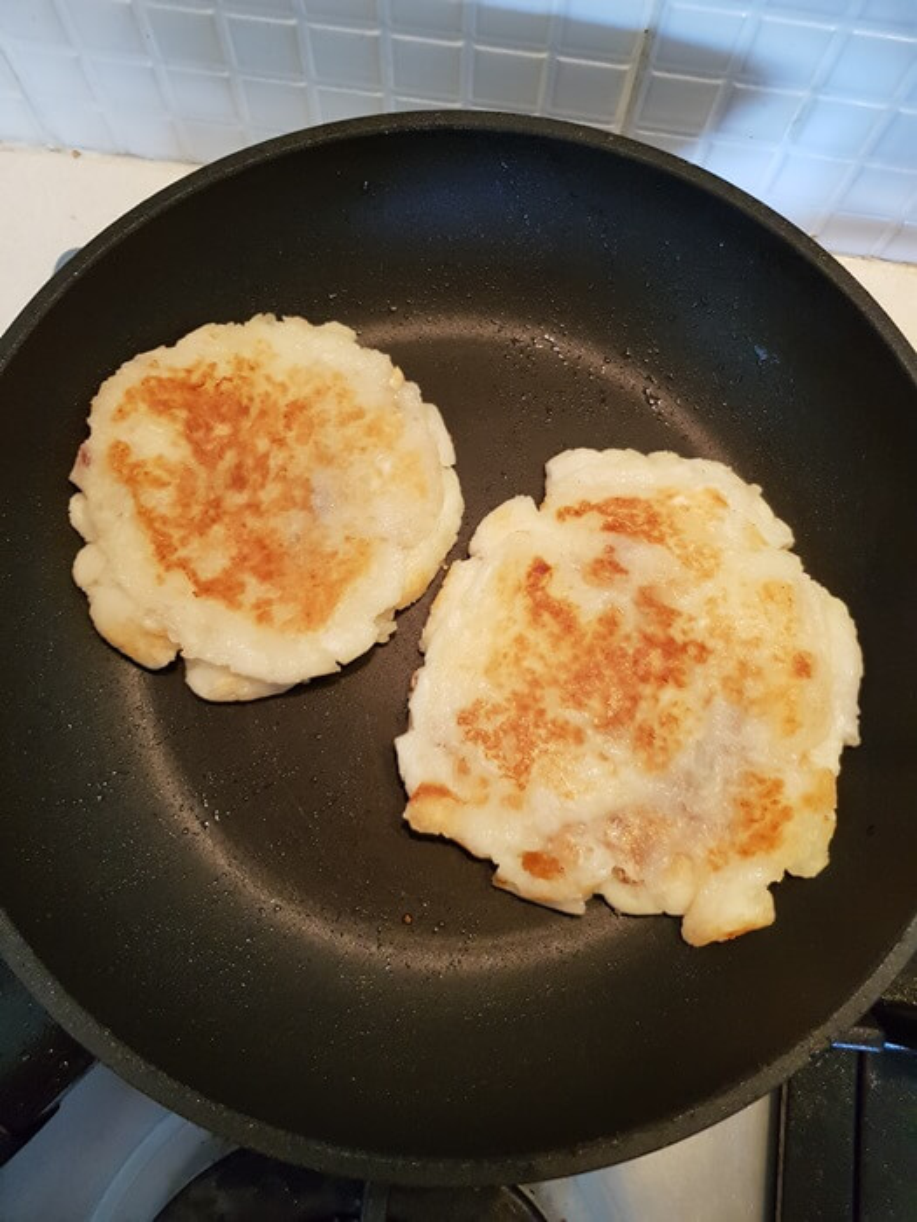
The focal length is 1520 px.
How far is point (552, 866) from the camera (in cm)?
42.3
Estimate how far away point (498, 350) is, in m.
0.468
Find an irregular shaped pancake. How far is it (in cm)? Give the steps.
Position in the image: (634, 695)
Edges: (592, 451), (687, 940)
Size in pixels = √((687 - 592)² + (940 - 451)²) = 498 px
Actual size ≈ 14.0 cm
Distance = focal length × actual size / size in pixels = 1520 × 14.0 / 498 = 42.7 cm
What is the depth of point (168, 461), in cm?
43.3
